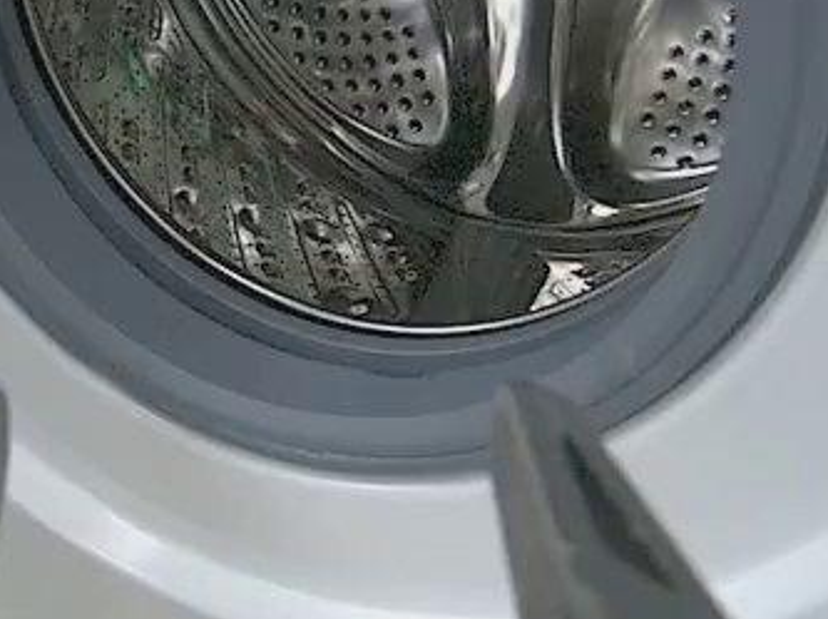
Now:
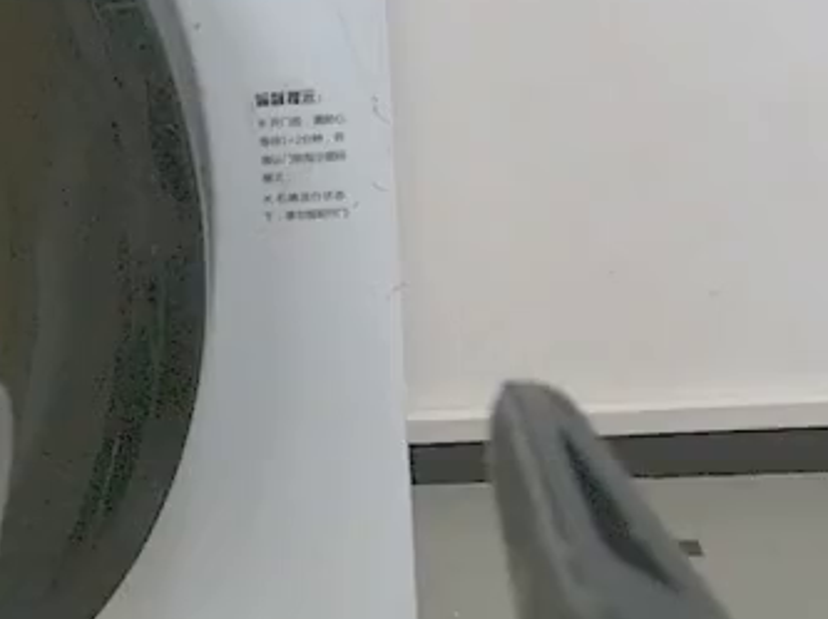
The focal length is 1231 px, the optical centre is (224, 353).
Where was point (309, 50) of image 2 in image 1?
out of view
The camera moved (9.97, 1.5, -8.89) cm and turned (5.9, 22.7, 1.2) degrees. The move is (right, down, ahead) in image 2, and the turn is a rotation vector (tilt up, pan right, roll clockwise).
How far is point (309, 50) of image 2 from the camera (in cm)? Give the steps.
In image 1: out of view, so can't triangulate
Estimated depth ≈ 40.2 cm
